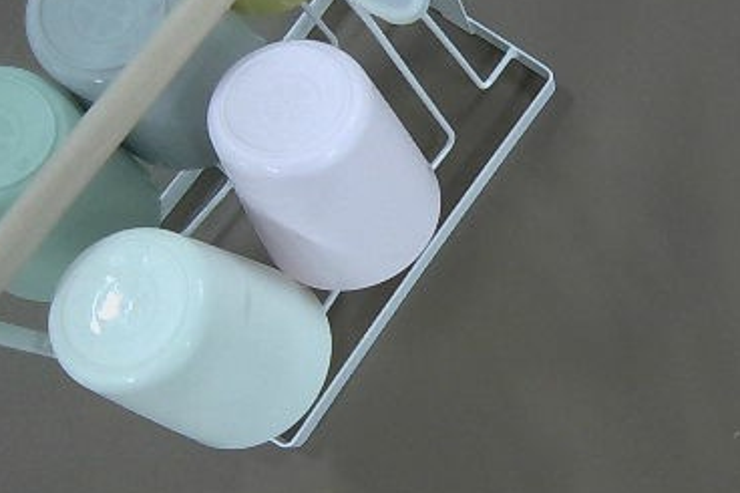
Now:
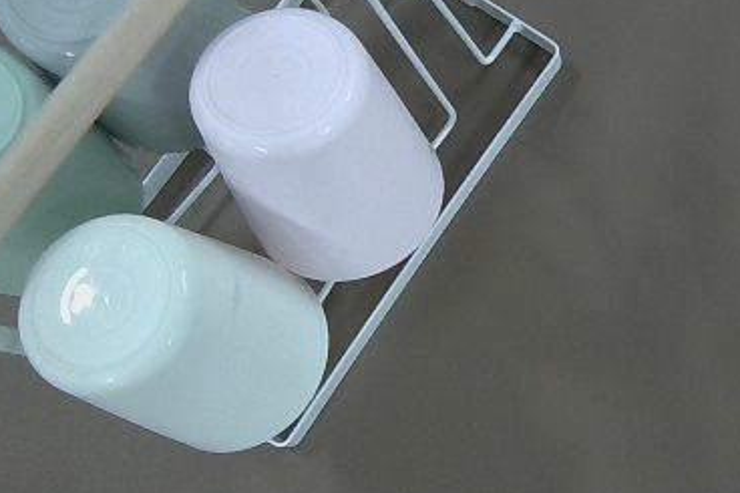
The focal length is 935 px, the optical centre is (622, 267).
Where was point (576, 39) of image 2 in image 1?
[569, 65]
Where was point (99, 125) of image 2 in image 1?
[124, 145]
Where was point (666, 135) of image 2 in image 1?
[653, 156]
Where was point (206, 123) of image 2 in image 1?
[222, 145]
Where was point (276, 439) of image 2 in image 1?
[280, 439]
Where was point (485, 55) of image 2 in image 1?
[483, 80]
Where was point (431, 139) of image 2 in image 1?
[430, 160]
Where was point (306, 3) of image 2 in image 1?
[316, 31]
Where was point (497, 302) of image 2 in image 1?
[492, 313]
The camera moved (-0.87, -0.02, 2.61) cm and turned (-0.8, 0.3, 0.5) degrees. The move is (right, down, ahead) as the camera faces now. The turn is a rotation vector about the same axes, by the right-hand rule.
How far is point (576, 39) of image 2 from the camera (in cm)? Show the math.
Same point in image 1: (569, 65)
Lens distortion: small
With the camera's turn undone = (569, 65) rotated by (0.8, -0.3, -0.5) degrees = (562, 52)
Shift in x = 562 - 576 = -14 px
Pixels from centre = 562 - 622 = -60 px
Depth = (focal length · move right - pixels from centre · move ahead) / shift = (935 · (-0.87) - (-60) · 2.61) / (-14) = (-813.45 - (-156.6)) / (-14) = -656.85 / (-14) = 46.9 cm
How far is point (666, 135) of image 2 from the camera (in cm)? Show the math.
Same point in image 1: (653, 156)
Lens distortion: small
With the camera's turn undone = (653, 156) rotated by (0.8, -0.3, -0.5) degrees = (647, 143)
Shift in x = 647 - 666 = -19 px
Pixels from centre = 647 - 622 = 25 px
Depth = (focal length · move right - pixels from centre · move ahead) / shift = (935 · (-0.87) - 25 · 2.61) / (-19) = (-813.45 - 65.25) / (-19) = -878.7 / (-19) = 46.2 cm
